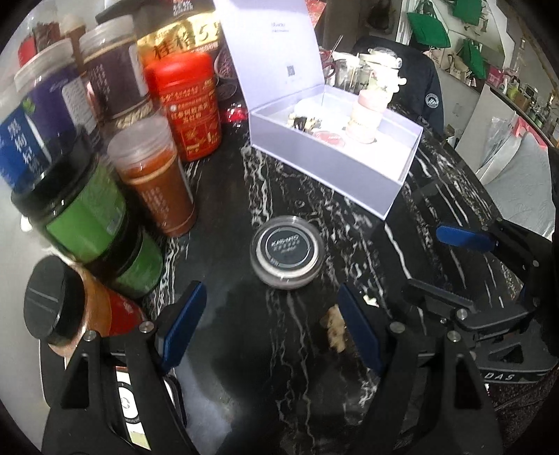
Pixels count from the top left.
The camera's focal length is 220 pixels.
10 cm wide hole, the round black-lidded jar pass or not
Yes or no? Yes.
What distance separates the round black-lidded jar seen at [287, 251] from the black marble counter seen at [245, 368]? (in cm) 10.9 cm.
